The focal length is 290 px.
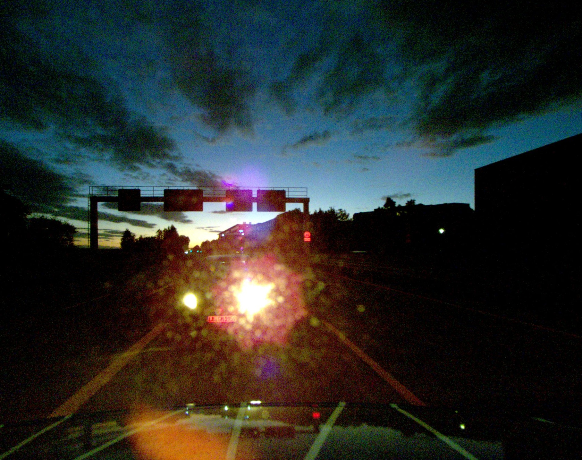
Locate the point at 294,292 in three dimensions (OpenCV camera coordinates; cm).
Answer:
(14, 243, 1138)

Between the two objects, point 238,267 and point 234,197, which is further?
point 234,197

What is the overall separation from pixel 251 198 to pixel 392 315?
23592 millimetres

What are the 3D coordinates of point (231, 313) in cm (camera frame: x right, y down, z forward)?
(-98, 140, 472)

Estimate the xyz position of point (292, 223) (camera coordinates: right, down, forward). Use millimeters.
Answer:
(434, -1632, 72855)

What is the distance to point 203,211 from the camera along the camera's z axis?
2935cm

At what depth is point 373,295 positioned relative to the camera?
10.5 m

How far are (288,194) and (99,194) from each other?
18737 millimetres

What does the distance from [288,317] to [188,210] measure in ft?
80.9

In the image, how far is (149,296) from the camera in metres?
10.7

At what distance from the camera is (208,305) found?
4795 millimetres

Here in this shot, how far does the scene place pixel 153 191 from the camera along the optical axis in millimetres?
27734

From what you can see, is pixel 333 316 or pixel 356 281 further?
pixel 356 281

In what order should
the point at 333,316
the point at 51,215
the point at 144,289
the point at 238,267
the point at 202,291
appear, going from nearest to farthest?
the point at 202,291, the point at 238,267, the point at 333,316, the point at 144,289, the point at 51,215

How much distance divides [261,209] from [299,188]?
447 centimetres

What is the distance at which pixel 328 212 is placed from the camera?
214 feet

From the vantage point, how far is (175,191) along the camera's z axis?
2824cm

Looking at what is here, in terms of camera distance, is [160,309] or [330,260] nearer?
[160,309]

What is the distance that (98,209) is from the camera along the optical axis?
27023 mm

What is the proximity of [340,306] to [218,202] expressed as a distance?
23353 millimetres

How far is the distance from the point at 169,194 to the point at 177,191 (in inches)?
32.9

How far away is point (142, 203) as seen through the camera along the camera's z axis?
2829cm

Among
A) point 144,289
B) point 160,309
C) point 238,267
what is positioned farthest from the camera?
point 144,289
